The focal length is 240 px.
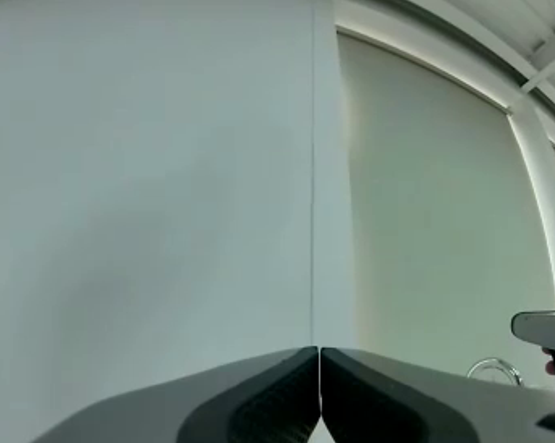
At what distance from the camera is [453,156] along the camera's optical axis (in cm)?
100.4

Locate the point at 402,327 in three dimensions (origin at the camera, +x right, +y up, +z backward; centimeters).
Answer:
(38.6, -34.0, -66.6)

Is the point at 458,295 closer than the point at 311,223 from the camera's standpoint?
No

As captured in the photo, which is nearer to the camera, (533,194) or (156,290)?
(156,290)

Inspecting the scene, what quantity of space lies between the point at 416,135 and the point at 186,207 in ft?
3.38

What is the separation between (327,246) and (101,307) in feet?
1.55

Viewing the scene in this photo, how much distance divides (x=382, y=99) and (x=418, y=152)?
0.32 m

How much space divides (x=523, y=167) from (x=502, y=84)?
26.33 inches

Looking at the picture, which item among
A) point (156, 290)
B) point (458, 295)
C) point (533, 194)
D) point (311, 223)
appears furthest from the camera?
point (533, 194)

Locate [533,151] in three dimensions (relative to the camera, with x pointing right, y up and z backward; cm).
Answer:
(191.6, 57.9, -122.1)

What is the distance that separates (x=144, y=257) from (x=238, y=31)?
79.8 cm

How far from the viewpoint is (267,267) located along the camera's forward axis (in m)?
0.49

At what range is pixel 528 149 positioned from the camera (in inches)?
49.44

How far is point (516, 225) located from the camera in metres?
0.96

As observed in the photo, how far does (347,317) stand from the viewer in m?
0.48

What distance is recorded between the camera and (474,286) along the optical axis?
77.0cm

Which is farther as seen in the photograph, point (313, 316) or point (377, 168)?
point (377, 168)

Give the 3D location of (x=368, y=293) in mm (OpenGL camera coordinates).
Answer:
(272, -221, -688)

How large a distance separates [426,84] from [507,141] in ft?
2.59

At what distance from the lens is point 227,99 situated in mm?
626

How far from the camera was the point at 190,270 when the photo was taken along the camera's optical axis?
46.2 cm

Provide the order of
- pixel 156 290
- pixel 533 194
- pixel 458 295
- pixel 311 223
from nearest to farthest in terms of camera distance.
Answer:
pixel 156 290
pixel 311 223
pixel 458 295
pixel 533 194

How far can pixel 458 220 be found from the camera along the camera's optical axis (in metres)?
0.86
